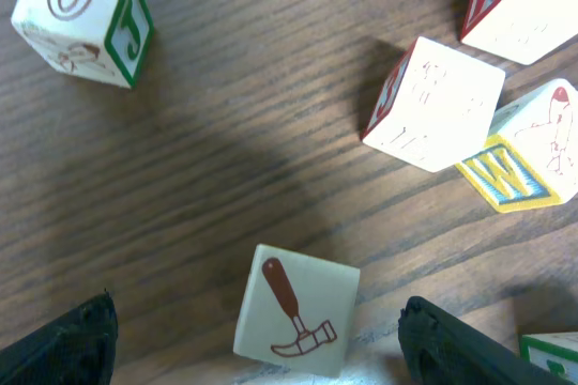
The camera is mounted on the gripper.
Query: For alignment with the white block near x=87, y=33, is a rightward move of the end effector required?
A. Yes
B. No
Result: B.
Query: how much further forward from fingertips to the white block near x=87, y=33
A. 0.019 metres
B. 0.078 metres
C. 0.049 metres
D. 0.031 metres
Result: C.
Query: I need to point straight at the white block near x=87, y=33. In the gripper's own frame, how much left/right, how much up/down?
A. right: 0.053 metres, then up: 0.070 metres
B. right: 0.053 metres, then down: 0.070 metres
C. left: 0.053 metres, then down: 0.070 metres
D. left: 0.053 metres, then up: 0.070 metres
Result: D.
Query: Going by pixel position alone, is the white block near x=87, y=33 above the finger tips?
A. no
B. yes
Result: B.
